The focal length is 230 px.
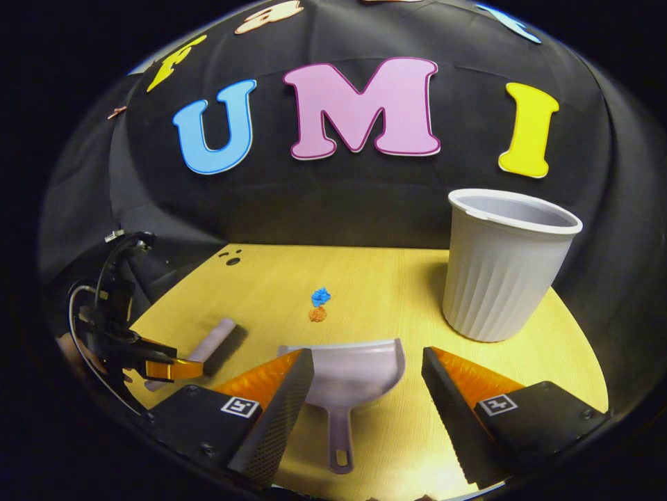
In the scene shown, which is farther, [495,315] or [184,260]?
[184,260]

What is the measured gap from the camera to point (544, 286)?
21.0 cm

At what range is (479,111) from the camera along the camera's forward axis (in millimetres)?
342

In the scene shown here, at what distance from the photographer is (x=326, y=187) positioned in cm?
55.3

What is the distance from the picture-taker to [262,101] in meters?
0.431

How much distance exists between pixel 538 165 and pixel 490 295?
0.474m

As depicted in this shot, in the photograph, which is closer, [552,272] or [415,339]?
[552,272]

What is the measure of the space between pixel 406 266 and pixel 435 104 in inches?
18.44

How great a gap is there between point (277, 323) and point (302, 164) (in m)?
0.425

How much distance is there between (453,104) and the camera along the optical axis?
354 millimetres

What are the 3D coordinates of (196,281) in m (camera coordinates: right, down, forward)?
(-0.410, 0.098, 0.561)

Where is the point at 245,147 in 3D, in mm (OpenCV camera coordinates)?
(-247, -311, 507)

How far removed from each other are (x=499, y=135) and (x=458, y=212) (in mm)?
354

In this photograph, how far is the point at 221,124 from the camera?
0.466 metres

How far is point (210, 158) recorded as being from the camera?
1.729ft

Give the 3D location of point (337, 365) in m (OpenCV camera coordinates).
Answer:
(0.000, 0.207, 0.311)

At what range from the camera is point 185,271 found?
2.423ft

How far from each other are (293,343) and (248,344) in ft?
0.297

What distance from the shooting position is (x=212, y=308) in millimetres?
459

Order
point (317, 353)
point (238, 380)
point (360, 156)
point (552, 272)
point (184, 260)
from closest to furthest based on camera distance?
point (238, 380) < point (552, 272) < point (317, 353) < point (360, 156) < point (184, 260)

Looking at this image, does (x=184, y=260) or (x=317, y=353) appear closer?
(x=317, y=353)

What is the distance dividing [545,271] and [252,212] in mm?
710

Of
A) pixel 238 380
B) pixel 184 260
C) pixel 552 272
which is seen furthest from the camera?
pixel 184 260
